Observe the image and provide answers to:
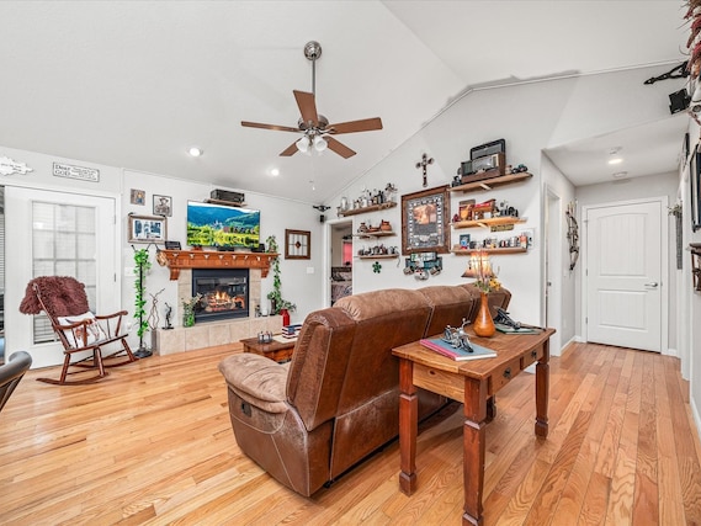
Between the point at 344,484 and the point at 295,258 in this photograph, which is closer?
the point at 344,484

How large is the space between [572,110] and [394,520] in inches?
156

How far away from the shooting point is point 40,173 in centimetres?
360

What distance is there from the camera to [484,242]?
4.03m

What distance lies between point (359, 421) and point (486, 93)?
13.4 feet

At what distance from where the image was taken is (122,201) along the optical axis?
417 cm

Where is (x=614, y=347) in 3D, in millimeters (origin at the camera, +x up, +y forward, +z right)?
(-1170, 4496, 3619)

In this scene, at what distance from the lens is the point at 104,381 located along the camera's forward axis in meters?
3.21

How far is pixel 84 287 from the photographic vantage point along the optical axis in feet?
12.4

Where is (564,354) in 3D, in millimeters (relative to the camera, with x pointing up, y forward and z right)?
(-1171, 4180, 2745)

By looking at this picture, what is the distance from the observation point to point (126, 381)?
10.6 ft

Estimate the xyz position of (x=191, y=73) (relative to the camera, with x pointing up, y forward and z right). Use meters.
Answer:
(1.85, 3.08, -1.55)

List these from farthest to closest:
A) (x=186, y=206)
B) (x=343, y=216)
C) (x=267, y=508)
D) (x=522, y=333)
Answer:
(x=343, y=216) → (x=186, y=206) → (x=522, y=333) → (x=267, y=508)

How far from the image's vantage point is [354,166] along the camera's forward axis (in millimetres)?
5297

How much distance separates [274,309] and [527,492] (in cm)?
462

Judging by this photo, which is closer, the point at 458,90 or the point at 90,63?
the point at 90,63

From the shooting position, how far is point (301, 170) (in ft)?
16.9

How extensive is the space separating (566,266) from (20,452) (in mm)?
5658

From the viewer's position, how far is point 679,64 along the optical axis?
9.25 feet

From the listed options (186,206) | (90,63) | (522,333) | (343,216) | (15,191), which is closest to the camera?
(522,333)

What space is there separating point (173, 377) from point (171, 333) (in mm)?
1110

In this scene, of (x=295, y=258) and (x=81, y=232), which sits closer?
(x=81, y=232)

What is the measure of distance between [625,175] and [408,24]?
3.59m
